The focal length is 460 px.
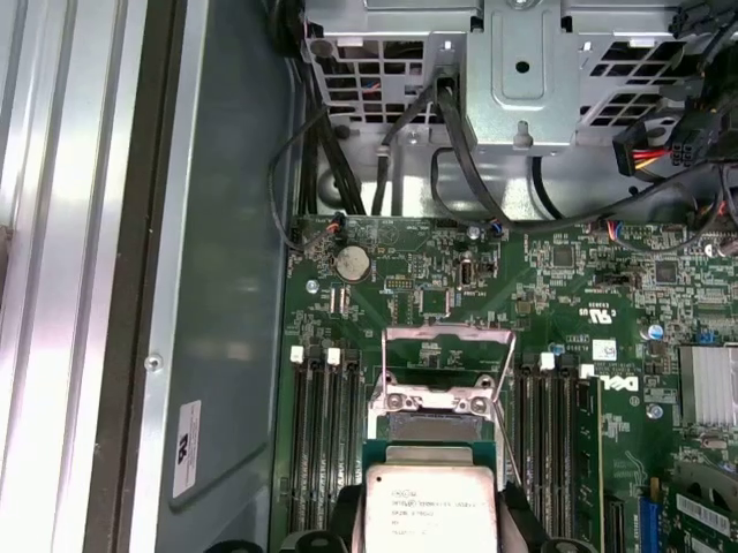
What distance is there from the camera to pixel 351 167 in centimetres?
28.8

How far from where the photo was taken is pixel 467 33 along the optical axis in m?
0.194

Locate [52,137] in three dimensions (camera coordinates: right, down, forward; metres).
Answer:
(-0.215, -0.099, 0.308)

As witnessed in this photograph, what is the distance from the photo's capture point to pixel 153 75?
12.6 cm

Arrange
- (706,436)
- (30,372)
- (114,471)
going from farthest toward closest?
(30,372), (706,436), (114,471)

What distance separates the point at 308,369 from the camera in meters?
0.261

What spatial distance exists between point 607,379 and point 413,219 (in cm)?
14.5

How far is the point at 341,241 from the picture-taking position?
0.882ft

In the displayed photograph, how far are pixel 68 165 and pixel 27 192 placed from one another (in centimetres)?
3.2

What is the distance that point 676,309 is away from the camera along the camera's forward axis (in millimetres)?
262

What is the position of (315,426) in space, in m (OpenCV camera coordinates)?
(-0.030, 0.082, 0.260)

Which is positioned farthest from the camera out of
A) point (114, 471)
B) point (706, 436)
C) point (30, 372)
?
point (30, 372)

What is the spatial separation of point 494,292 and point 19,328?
30.5 cm

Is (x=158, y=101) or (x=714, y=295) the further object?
(x=714, y=295)

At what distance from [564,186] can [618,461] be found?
0.165m

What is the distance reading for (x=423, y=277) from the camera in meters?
0.268

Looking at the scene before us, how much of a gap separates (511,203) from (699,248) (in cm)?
11.1

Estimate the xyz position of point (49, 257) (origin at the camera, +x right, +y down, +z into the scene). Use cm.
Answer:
(-21.1, -1.7, 29.9)

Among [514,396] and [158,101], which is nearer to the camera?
[158,101]

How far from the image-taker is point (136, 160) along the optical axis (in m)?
0.124

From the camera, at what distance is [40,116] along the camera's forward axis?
307mm

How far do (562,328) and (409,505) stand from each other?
157 millimetres
